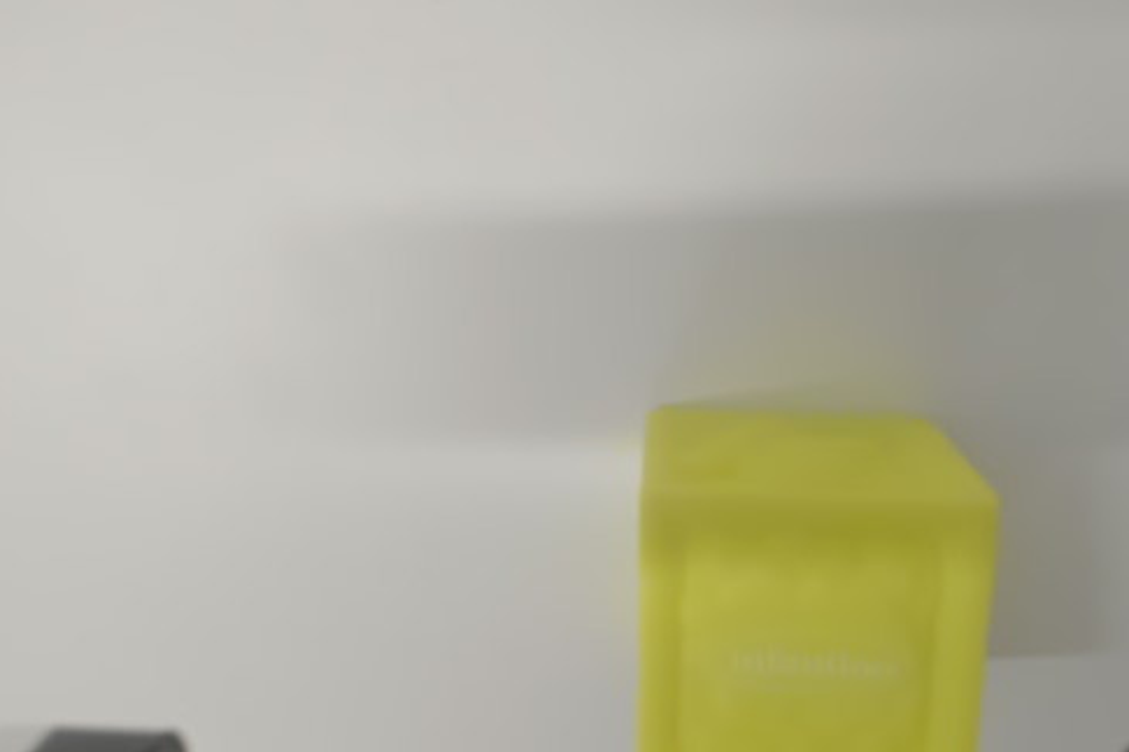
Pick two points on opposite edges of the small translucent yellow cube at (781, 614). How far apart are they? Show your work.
Real size ≈ 5.3 cm
Endpoints: (640, 608), (986, 624)
Size in the image = √((986 − 640)² + (624 − 608)²) = 346 px
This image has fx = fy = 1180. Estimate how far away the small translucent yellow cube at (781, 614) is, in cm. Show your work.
Distance = focal length × real size / size in the image = 1180 × 5.3 / 346 = 18.1 cm
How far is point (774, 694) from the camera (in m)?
0.18
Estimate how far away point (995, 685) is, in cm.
23.8
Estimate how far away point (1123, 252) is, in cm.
21.3
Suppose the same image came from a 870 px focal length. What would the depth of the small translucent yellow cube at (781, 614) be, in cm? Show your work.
Distance = focal length × real size / size in the image = 870 × 5.3 / 346 = 13.3 cm
